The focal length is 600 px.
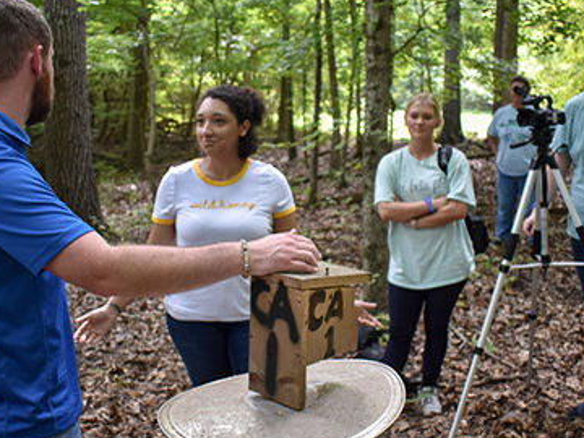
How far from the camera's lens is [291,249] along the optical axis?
1700 mm

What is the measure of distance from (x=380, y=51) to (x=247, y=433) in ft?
13.5

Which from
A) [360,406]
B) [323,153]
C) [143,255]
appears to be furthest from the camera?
[323,153]

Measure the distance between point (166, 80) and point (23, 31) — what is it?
55.1ft

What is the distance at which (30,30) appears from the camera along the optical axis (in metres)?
1.67

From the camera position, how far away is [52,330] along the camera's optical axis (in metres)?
1.66

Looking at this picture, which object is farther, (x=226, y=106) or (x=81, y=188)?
(x=81, y=188)

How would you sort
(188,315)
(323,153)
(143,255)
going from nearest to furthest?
(143,255) → (188,315) → (323,153)

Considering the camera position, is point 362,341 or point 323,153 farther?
point 323,153

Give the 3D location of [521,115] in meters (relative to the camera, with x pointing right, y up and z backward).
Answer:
(1.40, 0.63, -3.65)

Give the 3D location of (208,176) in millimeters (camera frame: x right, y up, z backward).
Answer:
(-423, 216, -3013)

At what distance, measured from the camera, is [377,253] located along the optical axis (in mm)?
5507

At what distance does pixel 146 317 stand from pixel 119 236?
2.54 m

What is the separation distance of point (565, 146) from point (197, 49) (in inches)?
368

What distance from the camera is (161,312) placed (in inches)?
253

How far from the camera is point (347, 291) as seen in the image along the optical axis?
190cm

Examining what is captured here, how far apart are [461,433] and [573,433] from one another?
2.26 feet

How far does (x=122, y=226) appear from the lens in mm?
9399

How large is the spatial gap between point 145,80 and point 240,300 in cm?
1571

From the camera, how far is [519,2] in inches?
309

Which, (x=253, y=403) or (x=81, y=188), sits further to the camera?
(x=81, y=188)

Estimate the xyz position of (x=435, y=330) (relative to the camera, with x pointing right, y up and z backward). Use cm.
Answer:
(102, -79, -421)

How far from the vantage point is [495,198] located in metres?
9.86
